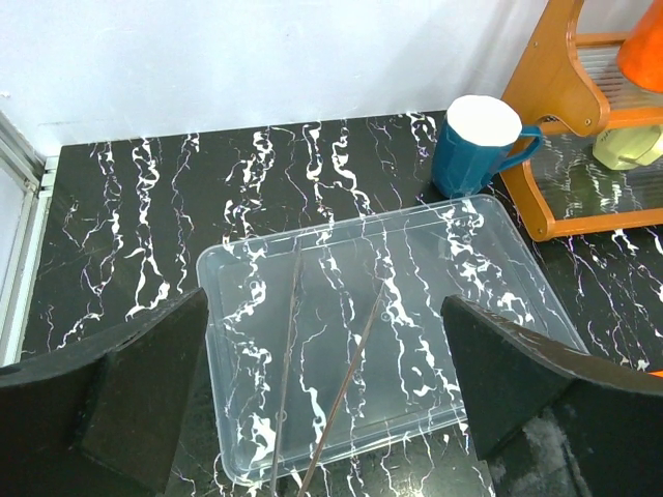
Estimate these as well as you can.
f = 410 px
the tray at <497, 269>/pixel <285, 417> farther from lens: the tray at <497, 269>
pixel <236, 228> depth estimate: 49.4 cm
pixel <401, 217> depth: 50.9 cm
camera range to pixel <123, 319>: 43.0 cm
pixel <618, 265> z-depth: 49.2 cm
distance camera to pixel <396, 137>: 58.4 cm
